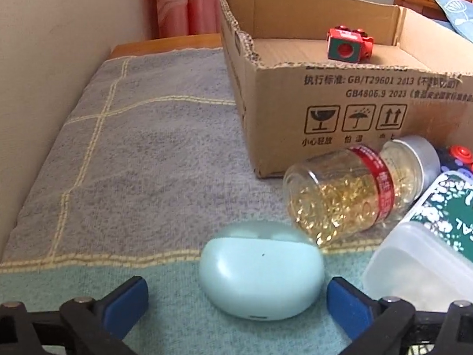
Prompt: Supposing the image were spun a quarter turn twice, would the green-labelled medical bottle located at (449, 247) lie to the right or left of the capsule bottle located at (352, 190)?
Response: Left.

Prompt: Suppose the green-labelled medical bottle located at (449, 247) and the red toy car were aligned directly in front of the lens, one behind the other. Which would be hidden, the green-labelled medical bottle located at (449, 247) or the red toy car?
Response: The red toy car.

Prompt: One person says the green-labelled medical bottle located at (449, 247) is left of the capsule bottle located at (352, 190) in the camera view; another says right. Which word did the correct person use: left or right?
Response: Right.

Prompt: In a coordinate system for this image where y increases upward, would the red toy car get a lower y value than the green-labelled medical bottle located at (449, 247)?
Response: No.

